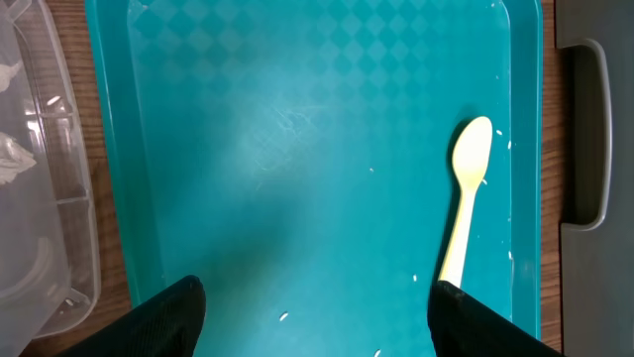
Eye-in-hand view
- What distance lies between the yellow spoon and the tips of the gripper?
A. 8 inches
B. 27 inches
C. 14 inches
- A
